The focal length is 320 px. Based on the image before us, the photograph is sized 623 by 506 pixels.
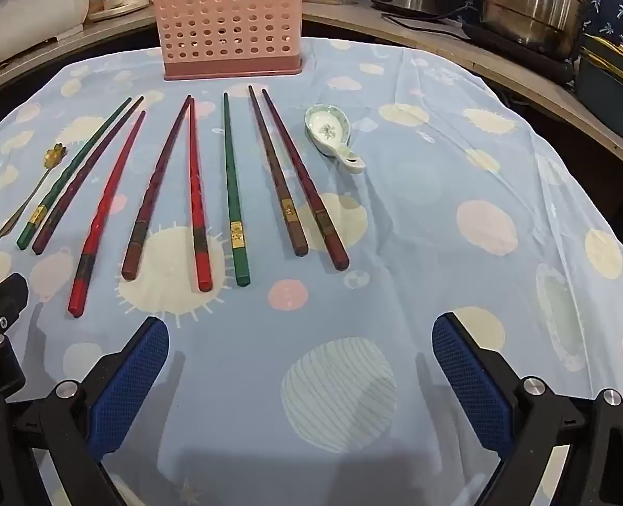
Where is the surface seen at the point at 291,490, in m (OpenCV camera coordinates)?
(-0.007, 0.090, 0.098)

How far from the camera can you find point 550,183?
0.229 meters

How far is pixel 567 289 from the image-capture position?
0.522 feet

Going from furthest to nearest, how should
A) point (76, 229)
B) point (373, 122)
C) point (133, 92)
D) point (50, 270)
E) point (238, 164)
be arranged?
1. point (133, 92)
2. point (373, 122)
3. point (238, 164)
4. point (76, 229)
5. point (50, 270)

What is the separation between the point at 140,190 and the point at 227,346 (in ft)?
0.450

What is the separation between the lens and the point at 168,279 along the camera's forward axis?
6.27 inches

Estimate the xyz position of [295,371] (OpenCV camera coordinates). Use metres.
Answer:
(-0.007, 0.050, 0.132)

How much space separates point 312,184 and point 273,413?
14.4 centimetres

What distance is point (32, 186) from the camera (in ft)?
0.671

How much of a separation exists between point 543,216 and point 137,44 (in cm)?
80.2

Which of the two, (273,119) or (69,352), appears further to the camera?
(273,119)

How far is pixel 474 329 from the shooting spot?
0.146m

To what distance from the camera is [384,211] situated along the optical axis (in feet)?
0.658

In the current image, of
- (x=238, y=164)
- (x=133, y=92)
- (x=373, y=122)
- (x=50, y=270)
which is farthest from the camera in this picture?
(x=133, y=92)

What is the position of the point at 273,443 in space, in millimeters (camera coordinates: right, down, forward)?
(-14, 75, 111)

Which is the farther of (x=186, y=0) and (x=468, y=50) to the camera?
(x=468, y=50)

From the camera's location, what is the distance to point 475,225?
0.640ft

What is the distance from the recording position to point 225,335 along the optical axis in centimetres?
14.2

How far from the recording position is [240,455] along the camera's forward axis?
0.348ft

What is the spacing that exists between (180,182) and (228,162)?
38mm

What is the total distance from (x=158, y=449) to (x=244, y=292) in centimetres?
8.7

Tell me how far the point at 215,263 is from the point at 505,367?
0.470ft

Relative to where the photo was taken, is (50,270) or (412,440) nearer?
(412,440)
